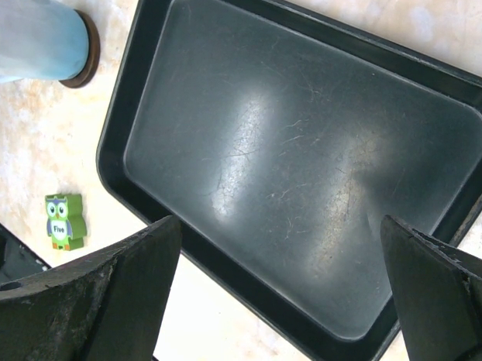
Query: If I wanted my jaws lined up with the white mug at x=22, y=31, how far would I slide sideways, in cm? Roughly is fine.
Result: left by 25
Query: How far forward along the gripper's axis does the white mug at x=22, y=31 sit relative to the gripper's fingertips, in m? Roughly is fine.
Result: 0.23
